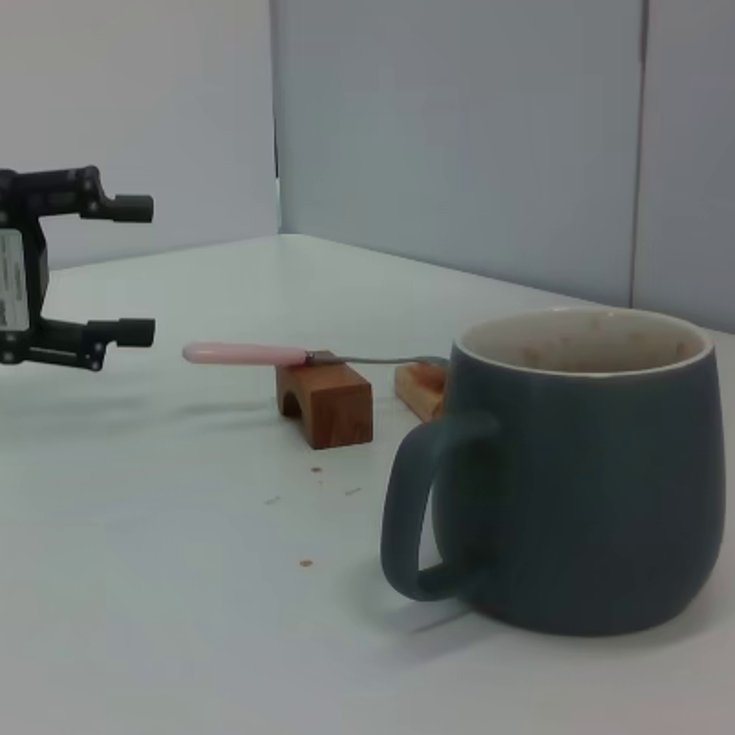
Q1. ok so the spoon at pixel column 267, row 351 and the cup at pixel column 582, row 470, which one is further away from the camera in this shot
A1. the spoon

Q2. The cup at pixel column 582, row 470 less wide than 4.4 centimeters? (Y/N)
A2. N

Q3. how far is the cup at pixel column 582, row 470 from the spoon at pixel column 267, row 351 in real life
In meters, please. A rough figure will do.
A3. about 0.23 meters

